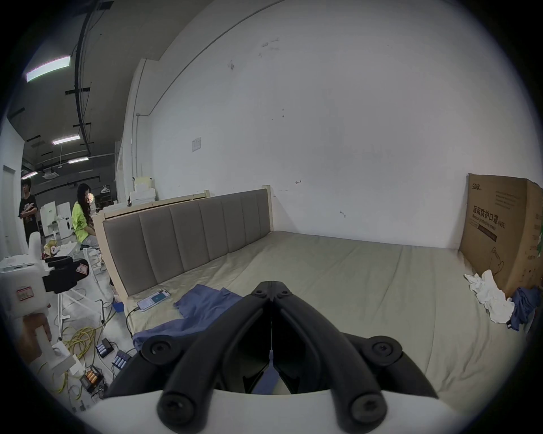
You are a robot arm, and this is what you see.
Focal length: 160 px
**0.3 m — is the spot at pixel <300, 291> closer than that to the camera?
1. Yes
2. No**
2

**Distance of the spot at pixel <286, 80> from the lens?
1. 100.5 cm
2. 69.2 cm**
1

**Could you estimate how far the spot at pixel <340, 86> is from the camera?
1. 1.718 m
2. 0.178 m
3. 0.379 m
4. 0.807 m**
4

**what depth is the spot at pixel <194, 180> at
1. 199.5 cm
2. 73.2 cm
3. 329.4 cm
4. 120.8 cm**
1

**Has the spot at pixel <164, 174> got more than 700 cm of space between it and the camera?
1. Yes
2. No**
2

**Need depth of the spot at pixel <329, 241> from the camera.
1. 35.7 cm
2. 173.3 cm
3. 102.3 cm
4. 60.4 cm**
3

